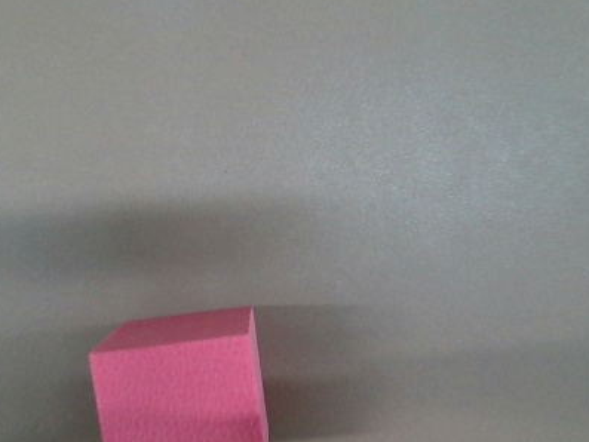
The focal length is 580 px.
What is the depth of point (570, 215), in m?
0.248
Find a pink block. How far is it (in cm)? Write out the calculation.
Location: (177, 380)
Edges: (100, 416), (263, 396)
Apparent size = √((263 − 100)² + (416 − 396)²) = 164 px
Real size ≈ 6.2 cm
Depth = focal length × real size ÷ apparent size = 580 × 6.2 ÷ 164 = 21.9 cm
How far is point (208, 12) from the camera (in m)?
0.245
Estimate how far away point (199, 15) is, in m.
0.246
